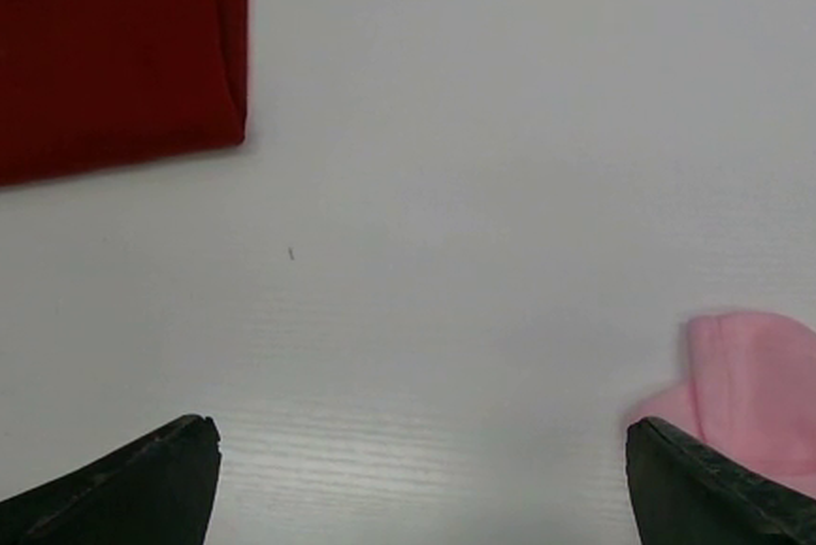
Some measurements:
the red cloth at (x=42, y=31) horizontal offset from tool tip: 0.20 m left
